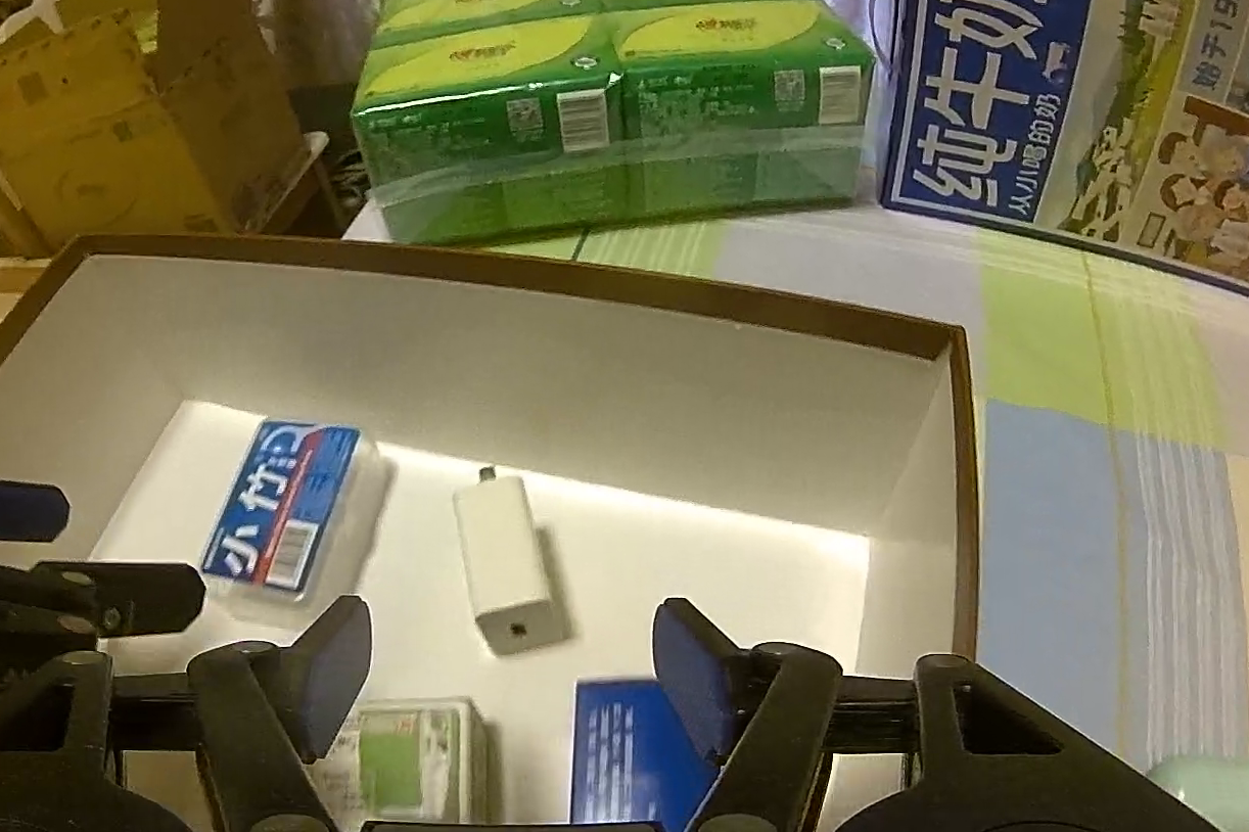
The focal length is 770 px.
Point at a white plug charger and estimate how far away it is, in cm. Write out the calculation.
Position in the image: (507, 564)
Edges: (475, 483), (533, 649)
Size in the image = √((533 - 475)² + (649 - 483)²) = 176 px
Actual size ≈ 6.3 cm
Depth = focal length × actual size / size in the image = 770 × 6.3 / 176 = 27.6 cm
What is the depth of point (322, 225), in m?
1.266
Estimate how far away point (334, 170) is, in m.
1.300
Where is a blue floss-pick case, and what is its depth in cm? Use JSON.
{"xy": [292, 508], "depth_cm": 29.1}
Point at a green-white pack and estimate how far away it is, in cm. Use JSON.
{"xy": [418, 756], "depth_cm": 22.6}
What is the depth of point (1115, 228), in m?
0.327
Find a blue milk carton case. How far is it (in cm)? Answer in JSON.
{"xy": [1098, 61], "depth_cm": 26.1}
